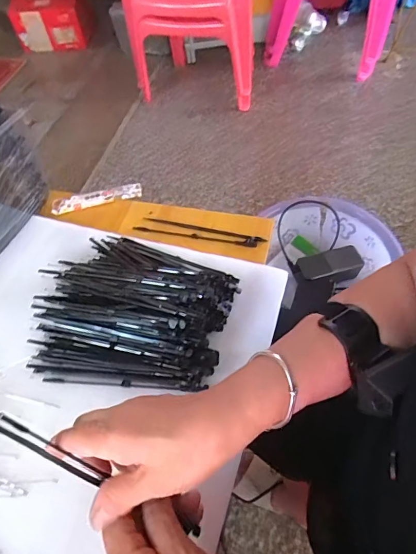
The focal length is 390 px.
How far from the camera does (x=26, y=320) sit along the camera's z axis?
0.447 meters

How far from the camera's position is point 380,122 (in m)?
1.418

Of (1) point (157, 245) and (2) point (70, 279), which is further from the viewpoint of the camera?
(1) point (157, 245)

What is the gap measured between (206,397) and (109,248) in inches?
10.81

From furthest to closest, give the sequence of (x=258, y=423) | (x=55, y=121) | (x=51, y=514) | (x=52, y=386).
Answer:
1. (x=55, y=121)
2. (x=52, y=386)
3. (x=51, y=514)
4. (x=258, y=423)

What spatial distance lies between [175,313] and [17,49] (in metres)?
2.508

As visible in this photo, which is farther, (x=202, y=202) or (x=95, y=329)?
(x=202, y=202)

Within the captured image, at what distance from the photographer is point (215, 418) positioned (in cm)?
26.2

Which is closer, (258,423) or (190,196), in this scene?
(258,423)

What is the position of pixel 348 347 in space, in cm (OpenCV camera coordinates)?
(10.9, 5.5, 30.2)

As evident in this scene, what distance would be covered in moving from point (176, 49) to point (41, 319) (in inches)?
69.56

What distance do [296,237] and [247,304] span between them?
43.1cm

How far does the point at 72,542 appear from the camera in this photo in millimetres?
334

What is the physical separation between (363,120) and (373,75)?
279 millimetres

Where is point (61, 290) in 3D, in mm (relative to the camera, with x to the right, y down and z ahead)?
(-170, 16, 448)

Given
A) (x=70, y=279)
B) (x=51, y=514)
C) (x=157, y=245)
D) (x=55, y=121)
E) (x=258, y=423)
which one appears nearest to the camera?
(x=258, y=423)

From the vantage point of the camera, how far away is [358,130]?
140.1 cm

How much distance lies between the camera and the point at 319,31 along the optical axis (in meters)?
1.707

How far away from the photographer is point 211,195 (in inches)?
50.60

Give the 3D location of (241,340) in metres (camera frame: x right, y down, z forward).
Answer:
(0.036, 0.070, 0.426)

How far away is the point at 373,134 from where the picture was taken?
4.534 feet

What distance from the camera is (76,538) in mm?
336

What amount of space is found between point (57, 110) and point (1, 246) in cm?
144.8
